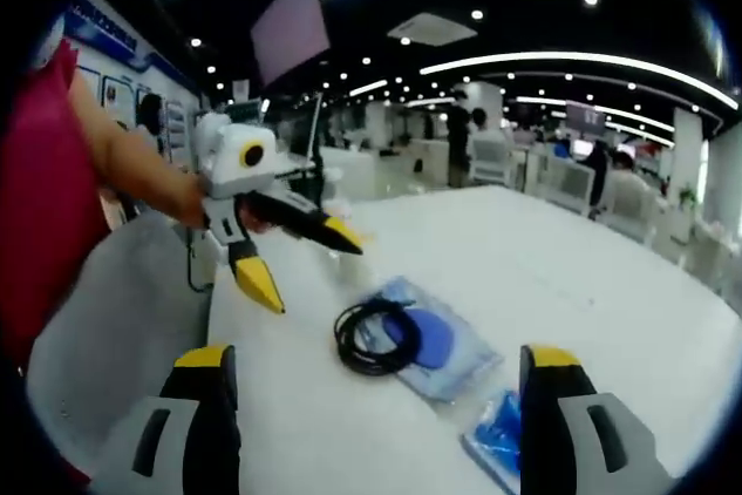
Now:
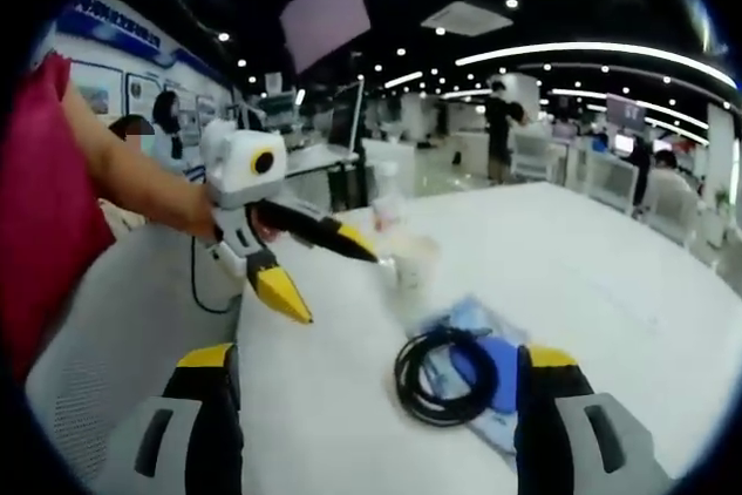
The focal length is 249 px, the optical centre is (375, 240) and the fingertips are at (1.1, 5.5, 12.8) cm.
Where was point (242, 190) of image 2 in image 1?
[232, 181]
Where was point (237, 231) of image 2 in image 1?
[223, 220]
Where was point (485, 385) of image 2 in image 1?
[410, 344]
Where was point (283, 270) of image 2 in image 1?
[261, 260]
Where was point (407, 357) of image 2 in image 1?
[346, 323]
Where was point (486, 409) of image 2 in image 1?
[411, 363]
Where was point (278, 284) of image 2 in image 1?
[255, 273]
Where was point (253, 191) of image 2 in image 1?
[243, 183]
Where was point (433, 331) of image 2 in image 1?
[367, 303]
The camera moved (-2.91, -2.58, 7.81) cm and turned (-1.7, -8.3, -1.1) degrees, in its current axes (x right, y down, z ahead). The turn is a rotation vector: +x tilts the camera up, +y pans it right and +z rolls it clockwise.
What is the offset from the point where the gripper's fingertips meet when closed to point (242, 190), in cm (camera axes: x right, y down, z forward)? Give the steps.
Match in image 1: (232, 181)
Lens distortion: too large to triangulate
Estimated depth ≈ 20.2 cm
Right of the camera ≈ -12.2 cm
Down from the camera ≈ -4.6 cm
From the fingertips = (right, down, depth) - fingertips = (-12.2, -4.6, 20.2) - (1.1, 5.5, 12.8) = (-13.3, -10.1, 7.4) cm
Between the fingers? no
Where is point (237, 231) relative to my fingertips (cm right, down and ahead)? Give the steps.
Match in image 1: (223, 220)
Lens distortion: too large to triangulate
Estimated depth ≈ 19.2 cm
Right of the camera ≈ -12.0 cm
Down from the camera ≈ -0.8 cm
From the fingertips = (right, down, depth) - fingertips = (-12.0, -0.8, 19.2) - (1.1, 5.5, 12.8) = (-13.1, -6.3, 6.4) cm
Between the fingers? no
